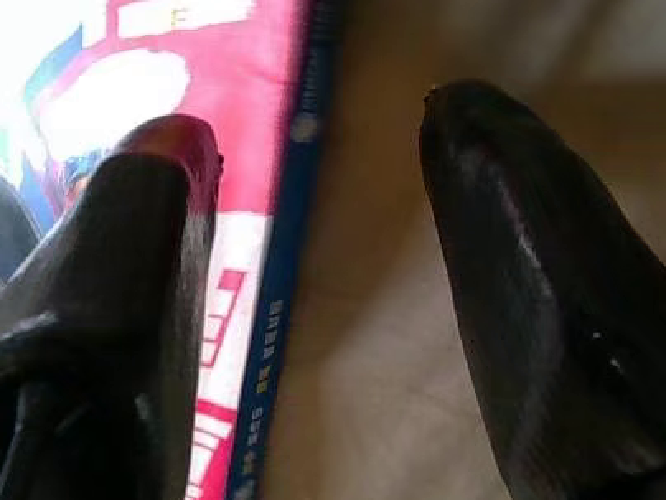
Need the camera-distance difference: the spot at pixel 309,198 minus the spot at pixel 534,2. [mm]
20
Please report the distance between the lens and the spot at pixel 421,459. [mm]
133
As seen in the photo, which lies farther from the camera: the spot at pixel 312,182 or the spot at pixel 284,499?
spot at pixel 284,499
Give me the direct distance from the spot at pixel 284,499 to the spot at pixel 534,2. [mm]
117
Estimate depth: the spot at pixel 467,174. [mm]
80
What is the direct line distance between the spot at pixel 421,459 and the spot at pixel 309,198? [mm]
59
Please report the distance between the lens and the spot at pixel 213,464. [mm]
144
Tell me the distance between the spot at pixel 213,464 and the spot at pixel 467,174. [mm]
95
